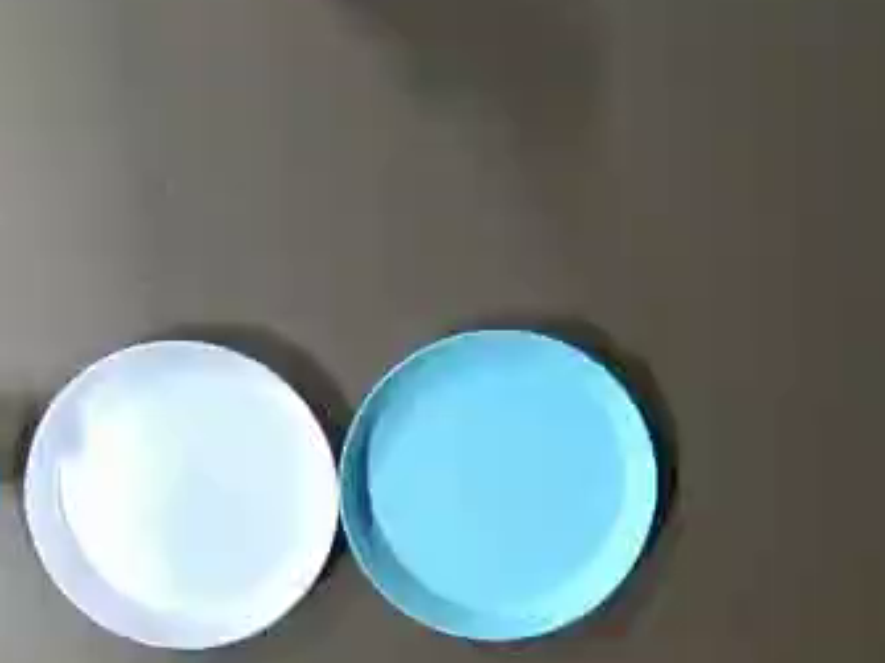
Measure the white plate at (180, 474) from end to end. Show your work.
Actual span ≈ 18.4 cm
Opposite edges: (25, 495), (336, 495)
Span in the image = 336 - 25 = 311 px
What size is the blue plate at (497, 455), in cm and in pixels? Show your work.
Actual span ≈ 18.2 cm
Opposite edges: (342, 486), (656, 486)
Span in the image = 656 - 342 = 314 px
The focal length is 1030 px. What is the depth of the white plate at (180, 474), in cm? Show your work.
Depth = focal length * actual span / span in the image = 1030 * 18.4 / 311 = 60.9 cm
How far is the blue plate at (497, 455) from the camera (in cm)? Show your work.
Depth = focal length * actual span / span in the image = 1030 * 18.2 / 314 = 59.7 cm
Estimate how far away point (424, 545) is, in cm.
61.0
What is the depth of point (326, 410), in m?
0.605
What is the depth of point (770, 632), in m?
0.614
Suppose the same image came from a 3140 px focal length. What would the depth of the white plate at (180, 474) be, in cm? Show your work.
Depth = focal length * actual span / span in the image = 3140 * 18.4 / 311 = 185.8 cm
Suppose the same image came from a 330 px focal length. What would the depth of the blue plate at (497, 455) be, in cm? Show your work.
Depth = focal length * actual span / span in the image = 330 * 18.2 / 314 = 19.1 cm
